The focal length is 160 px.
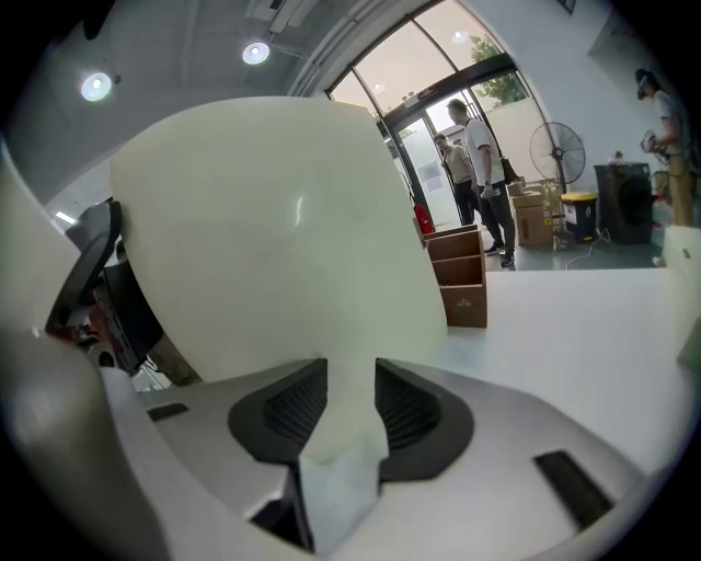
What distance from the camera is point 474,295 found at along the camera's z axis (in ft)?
0.590

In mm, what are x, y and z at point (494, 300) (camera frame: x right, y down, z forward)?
(239, 40, 220)

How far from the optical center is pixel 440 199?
8.656ft

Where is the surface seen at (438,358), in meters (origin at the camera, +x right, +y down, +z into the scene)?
(0.115, 0.107, 0.186)

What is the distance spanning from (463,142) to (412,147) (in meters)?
0.925

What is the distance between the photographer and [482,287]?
6.72 inches

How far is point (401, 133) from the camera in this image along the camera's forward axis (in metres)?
2.412

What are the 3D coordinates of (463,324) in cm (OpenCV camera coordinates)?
(16.4, 7.0, 20.6)

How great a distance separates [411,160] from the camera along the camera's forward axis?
2606 millimetres

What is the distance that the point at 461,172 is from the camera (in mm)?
1884

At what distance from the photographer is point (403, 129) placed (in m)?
2.352

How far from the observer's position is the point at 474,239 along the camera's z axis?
23.9cm

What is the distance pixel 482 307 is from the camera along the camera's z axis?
0.179 meters
